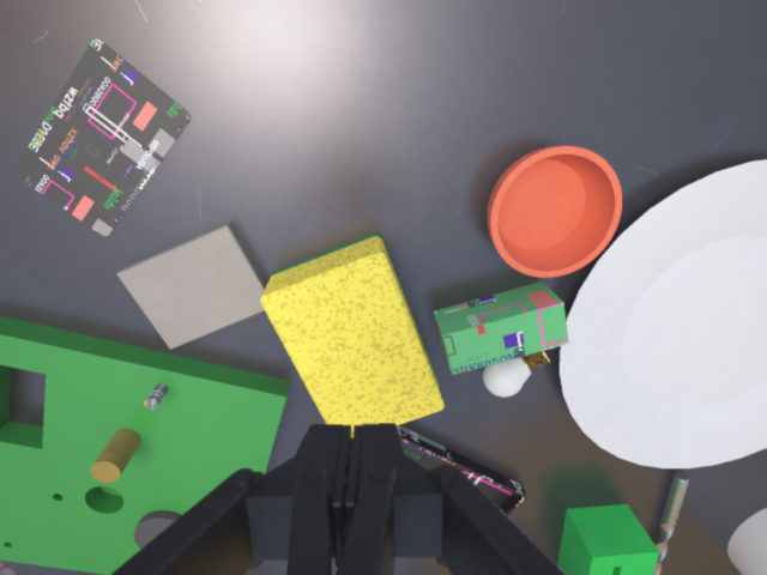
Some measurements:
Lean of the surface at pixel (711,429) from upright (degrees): 77
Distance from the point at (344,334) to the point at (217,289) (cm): 8.0
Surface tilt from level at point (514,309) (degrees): 89
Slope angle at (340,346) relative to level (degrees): 0
